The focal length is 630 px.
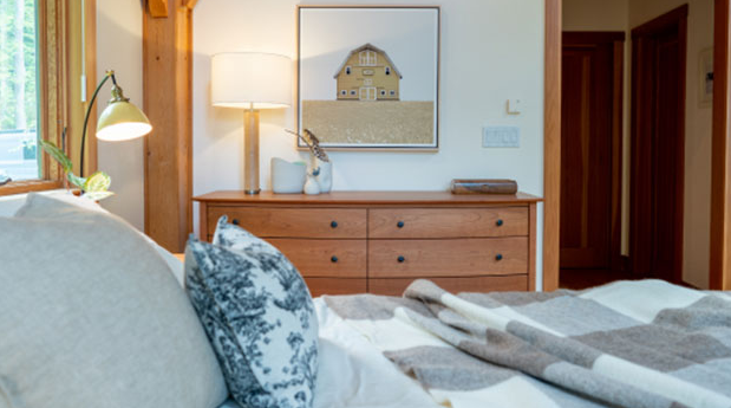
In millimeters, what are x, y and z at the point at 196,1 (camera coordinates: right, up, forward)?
(-890, 1064, 3386)

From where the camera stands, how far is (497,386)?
1.07 metres

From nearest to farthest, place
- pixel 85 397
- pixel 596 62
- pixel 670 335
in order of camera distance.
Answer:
pixel 85 397, pixel 670 335, pixel 596 62

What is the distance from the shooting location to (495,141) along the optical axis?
3.40 metres

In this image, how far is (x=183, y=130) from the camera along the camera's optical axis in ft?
10.9

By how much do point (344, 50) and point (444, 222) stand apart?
3.68 feet

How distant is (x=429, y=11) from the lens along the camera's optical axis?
335cm

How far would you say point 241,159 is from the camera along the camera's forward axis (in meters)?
3.42

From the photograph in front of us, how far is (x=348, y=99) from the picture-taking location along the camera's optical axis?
133 inches

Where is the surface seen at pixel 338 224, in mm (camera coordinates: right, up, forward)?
(-123, -92, 2878)

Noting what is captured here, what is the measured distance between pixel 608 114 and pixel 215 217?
362 cm

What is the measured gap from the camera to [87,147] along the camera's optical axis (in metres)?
2.58

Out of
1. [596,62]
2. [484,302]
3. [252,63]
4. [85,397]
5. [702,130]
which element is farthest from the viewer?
[596,62]

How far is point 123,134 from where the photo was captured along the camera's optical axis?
7.12 ft

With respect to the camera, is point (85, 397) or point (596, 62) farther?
point (596, 62)

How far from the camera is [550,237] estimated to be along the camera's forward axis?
3364 millimetres

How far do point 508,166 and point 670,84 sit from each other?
81.3 inches

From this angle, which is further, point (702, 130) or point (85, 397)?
point (702, 130)

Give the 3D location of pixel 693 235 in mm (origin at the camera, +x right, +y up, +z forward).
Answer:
(2242, -218, 4289)

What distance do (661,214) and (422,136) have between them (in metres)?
2.45

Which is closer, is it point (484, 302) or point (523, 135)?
point (484, 302)

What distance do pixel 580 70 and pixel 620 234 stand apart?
139 cm

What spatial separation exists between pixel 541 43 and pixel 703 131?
5.23 feet
